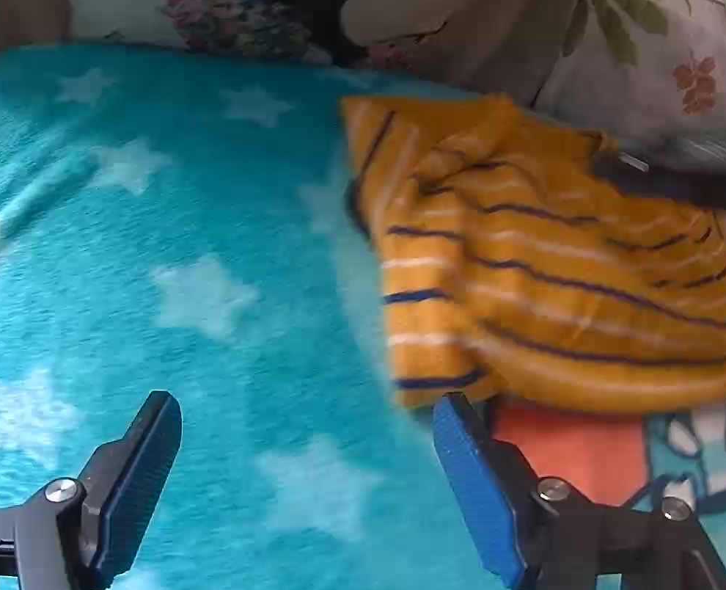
(1) How far into the scene is the spot at <471, 56>, counting from the camera? (in mm) Just the number.
Solution: 431
(2) How far into the scene is the spot at <183, 526>, counting from the camera? (in mm) Just the number.
Solution: 171
(3) How far into the scene is the spot at <77, 99>, counting from the camera? (in mm) Just the number.
Solution: 283
(4) How far into the scene is the spot at <13, 254>, counting from the camera? (in mm) Just the number.
Solution: 208
(5) How far into the scene is the spot at <31, 298>, counting from the camera? (in mm) Just the number.
Solution: 200
(6) How far into the scene is the spot at <99, 468>, counting from the camera? (in mm) Just the number.
Solution: 76
(7) Estimate the camera's range to the spot at <6, 395>. (in mm) Just the number.
Solution: 171
(8) Measure how far the spot at <6, 395> and the spot at <471, 56> are from each other. (in mm) Just the number.
Solution: 503
